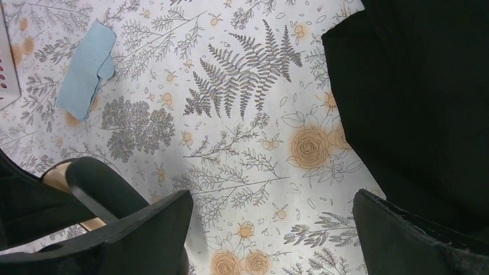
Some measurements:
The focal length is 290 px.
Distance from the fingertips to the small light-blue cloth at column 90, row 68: 0.397 meters.
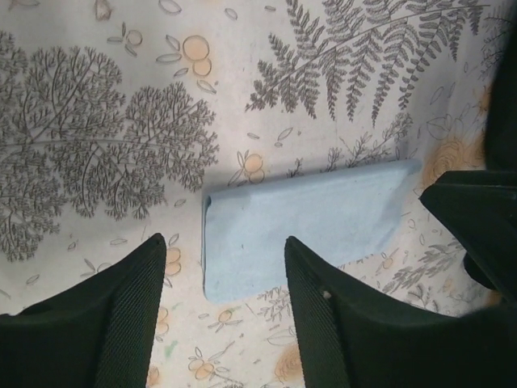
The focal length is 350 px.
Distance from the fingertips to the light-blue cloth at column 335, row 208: 0.084 meters.
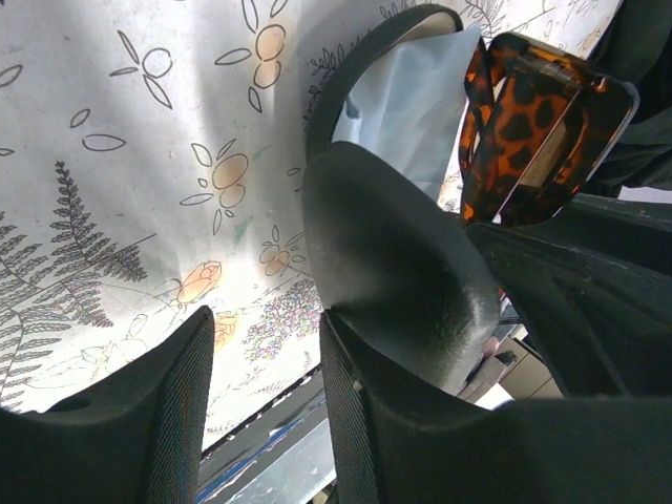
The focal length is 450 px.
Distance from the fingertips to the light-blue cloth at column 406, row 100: 0.085 meters.
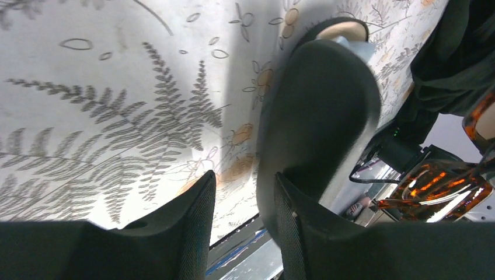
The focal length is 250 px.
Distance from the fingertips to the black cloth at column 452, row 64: 0.343 meters.
